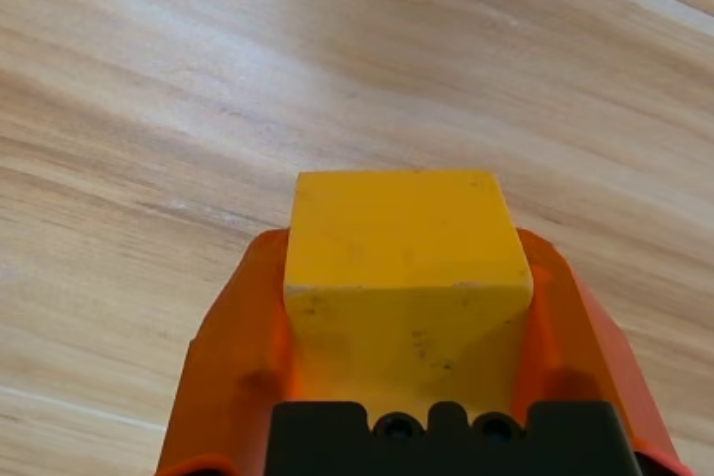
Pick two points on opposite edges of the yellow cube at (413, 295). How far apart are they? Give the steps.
Actual size ≈ 4.1 cm
Opposite edges: (285, 297), (530, 294)
Apparent size = √((530 − 285)² + (297 − 294)²) = 245 px
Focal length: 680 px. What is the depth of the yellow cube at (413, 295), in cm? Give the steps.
Distance = focal length × actual size ÷ apparent size = 680 × 4.1 ÷ 245 = 11.4 cm
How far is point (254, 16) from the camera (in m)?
0.206
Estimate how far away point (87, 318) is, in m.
0.251
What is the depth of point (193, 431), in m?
0.093
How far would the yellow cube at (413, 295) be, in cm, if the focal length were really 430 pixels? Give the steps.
Distance = focal length × actual size ÷ apparent size = 430 × 4.1 ÷ 245 = 7.2 cm
